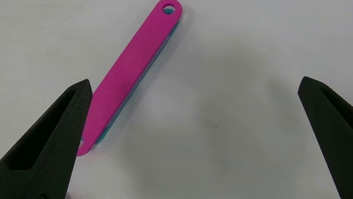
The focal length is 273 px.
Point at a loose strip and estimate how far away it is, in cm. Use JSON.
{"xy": [132, 70], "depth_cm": 18.7}
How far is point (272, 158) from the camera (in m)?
0.182
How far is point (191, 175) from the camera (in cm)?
18.0
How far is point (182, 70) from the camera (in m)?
0.199
